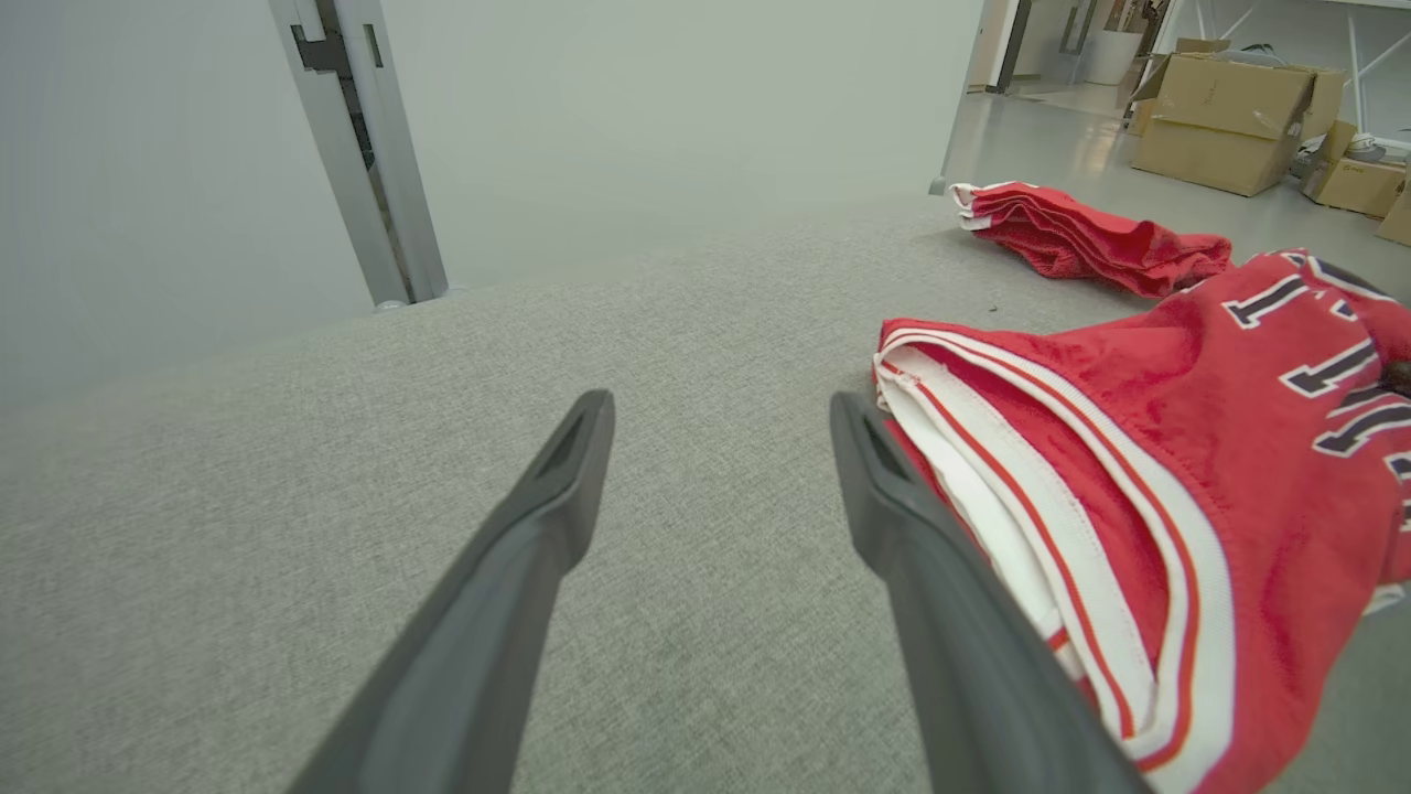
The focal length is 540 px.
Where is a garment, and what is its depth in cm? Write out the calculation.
Position in the image: (1075, 240)
Edges: (1074, 277), (1093, 209)
Apparent span = √((1093 - 1074)² + (277 - 209)²) = 71 px
True span ≈ 4.7 cm
Depth = focal length × true span / apparent span = 540 × 4.7 / 71 = 35.7 cm
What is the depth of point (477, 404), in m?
0.228
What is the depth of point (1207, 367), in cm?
19.6
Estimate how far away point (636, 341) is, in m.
0.274
